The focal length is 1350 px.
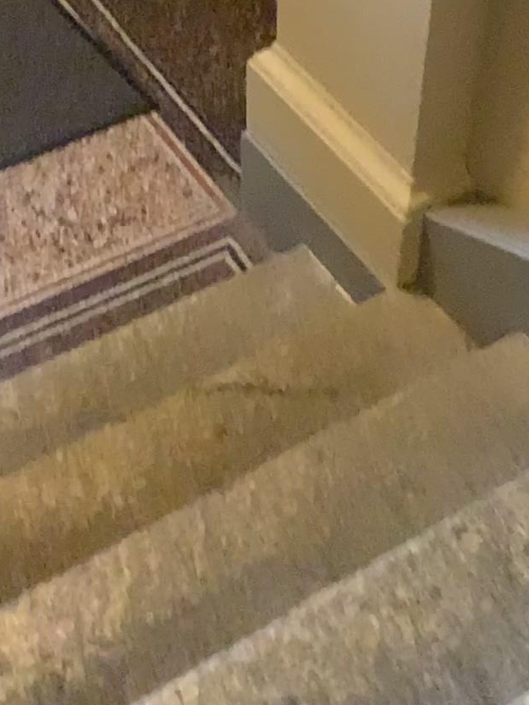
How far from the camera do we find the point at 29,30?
384 centimetres

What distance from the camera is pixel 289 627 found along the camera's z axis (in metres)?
2.01

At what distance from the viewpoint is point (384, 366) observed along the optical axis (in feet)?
8.70

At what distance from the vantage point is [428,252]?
8.92 feet

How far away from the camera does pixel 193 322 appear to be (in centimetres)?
299

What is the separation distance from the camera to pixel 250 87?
2.95 metres

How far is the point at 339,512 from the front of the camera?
2309 millimetres

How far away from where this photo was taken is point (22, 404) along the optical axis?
284cm

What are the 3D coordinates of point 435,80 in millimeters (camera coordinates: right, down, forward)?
(318, -506, 2473)

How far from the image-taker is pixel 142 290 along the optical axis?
3167 millimetres
